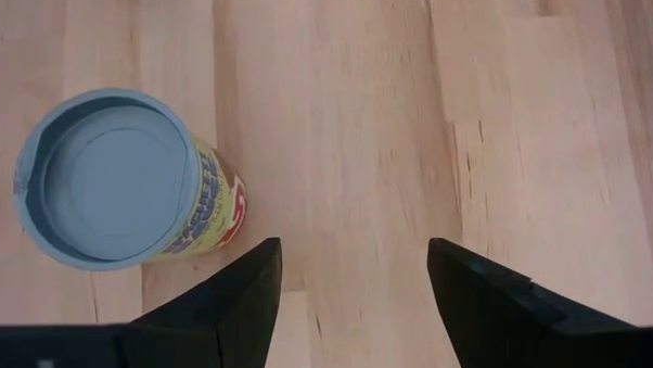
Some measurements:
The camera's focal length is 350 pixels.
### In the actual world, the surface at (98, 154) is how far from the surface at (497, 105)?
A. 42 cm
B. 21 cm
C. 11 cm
B

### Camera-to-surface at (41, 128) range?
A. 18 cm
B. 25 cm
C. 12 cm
C

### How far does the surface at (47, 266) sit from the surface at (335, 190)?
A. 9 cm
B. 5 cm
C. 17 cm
C

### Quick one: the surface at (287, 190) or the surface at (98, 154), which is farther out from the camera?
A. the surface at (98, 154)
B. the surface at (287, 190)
B

